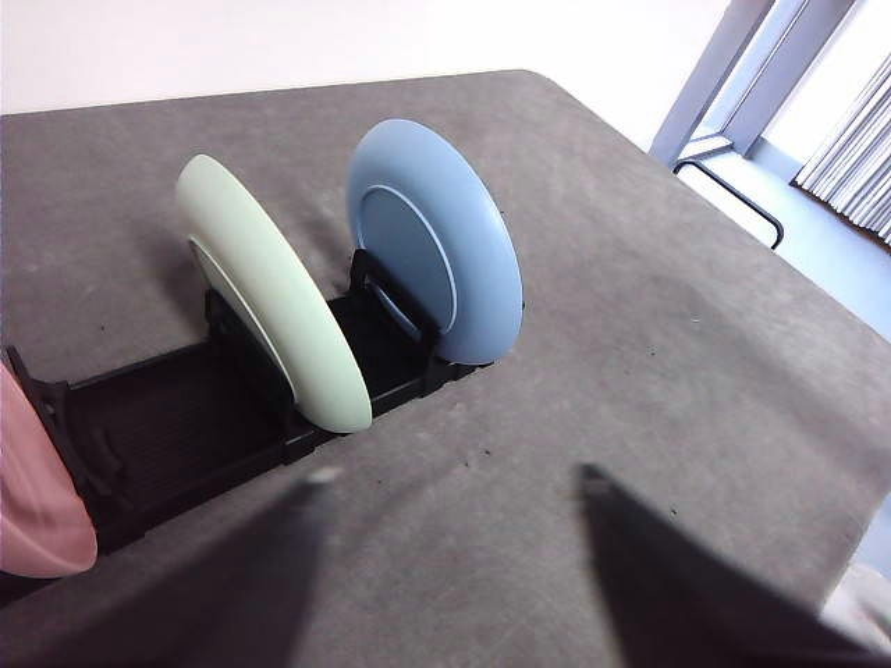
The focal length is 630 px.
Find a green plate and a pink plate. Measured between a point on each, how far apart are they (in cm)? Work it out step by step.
Green plate: pixel (273, 309), depth: about 32.5 cm
Pink plate: pixel (39, 487), depth: about 33.2 cm
Offset in the image plane: about 15.5 cm
Depth offset = 33.2 - 32.5 = 0.7 cm
Straight-line distance = sqrt(offset in the image plane^2 + depth offset^2) = sqrt(15.5^2 + 0.7^2) = 15.5 cm
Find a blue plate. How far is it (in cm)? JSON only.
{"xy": [435, 240], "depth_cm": 41.1}
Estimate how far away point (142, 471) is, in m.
0.41
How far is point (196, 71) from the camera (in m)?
0.71
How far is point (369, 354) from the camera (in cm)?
54.1
